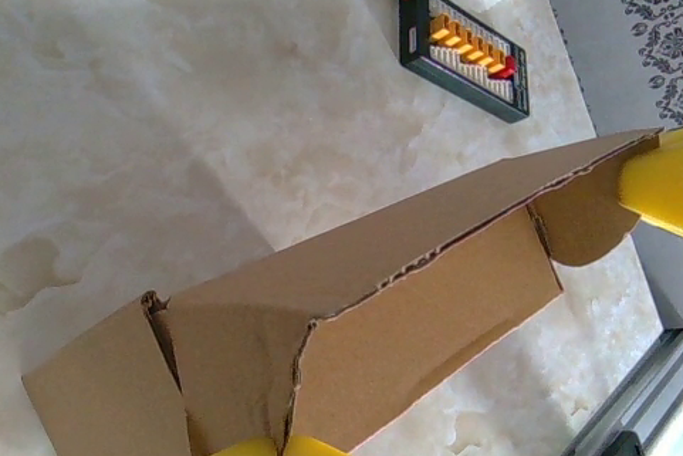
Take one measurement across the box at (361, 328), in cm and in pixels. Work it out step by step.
Real size ≈ 22.5 cm
Endpoints: (54, 444), (631, 227)
Size in pixels = √((631 − 54)² + (444 − 227)²) = 616 px
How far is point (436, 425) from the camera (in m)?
0.376
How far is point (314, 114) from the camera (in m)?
0.360
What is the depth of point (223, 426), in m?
0.111
